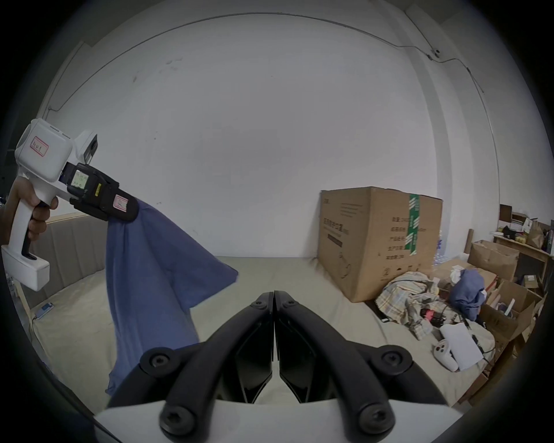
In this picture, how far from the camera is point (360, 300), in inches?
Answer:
24 in.
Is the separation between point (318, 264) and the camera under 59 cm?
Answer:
No.
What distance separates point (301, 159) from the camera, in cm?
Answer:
111 cm.
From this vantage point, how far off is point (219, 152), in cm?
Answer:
107 cm.
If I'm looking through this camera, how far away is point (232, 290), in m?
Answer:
0.71 m.
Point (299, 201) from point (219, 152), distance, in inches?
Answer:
27 in.
